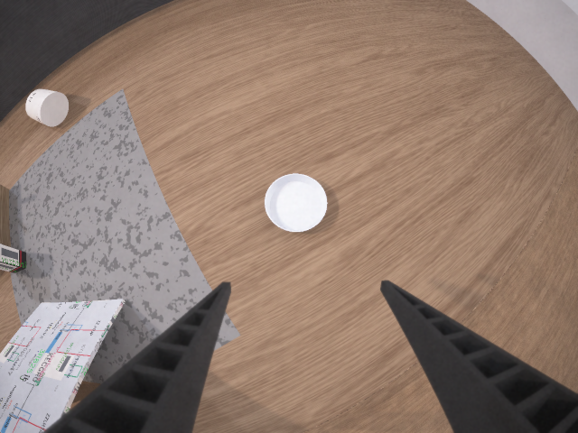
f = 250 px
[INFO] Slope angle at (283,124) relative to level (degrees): 0
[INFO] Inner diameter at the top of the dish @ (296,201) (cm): 6
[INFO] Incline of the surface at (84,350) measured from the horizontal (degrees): 51
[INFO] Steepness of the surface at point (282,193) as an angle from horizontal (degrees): 0
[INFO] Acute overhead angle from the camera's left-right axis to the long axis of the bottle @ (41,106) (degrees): 23
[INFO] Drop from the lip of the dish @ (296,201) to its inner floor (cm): 1
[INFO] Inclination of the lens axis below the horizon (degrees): 72
